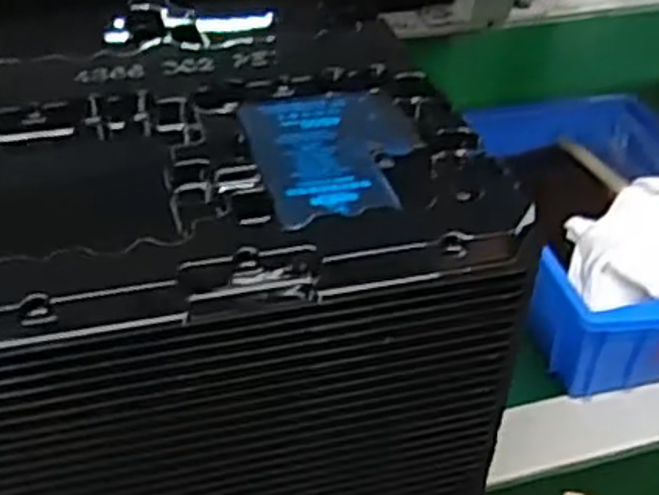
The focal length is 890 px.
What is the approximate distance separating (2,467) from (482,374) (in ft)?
0.576

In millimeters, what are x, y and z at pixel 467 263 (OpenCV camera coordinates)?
(46, 5, 298)

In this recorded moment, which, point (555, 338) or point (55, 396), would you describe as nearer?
point (55, 396)

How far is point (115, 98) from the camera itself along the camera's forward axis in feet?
1.193

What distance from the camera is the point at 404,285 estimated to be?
29.9 centimetres

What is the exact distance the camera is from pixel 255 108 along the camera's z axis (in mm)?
374

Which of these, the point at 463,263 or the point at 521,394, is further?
the point at 521,394

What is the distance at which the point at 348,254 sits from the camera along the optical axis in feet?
0.940

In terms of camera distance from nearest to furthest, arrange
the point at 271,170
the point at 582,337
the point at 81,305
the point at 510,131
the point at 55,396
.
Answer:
the point at 81,305, the point at 55,396, the point at 271,170, the point at 582,337, the point at 510,131

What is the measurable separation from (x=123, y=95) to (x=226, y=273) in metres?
0.121

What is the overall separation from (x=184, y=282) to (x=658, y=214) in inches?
12.88

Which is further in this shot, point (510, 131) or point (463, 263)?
point (510, 131)

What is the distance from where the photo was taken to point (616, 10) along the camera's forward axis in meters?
0.874

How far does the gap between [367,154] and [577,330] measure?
6.44 inches

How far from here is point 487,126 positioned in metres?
0.606

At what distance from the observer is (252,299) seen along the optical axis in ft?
0.942

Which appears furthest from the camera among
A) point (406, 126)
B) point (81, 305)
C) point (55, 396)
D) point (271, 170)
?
point (406, 126)

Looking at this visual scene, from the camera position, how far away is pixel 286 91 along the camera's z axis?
382 mm

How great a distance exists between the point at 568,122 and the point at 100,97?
0.362 m

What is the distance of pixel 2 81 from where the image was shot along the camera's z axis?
372 mm

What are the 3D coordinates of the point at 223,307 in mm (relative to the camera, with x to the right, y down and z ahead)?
(-34, 19, 284)

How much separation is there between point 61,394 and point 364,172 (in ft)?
0.439

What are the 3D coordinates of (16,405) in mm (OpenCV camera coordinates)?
(-102, 51, 287)
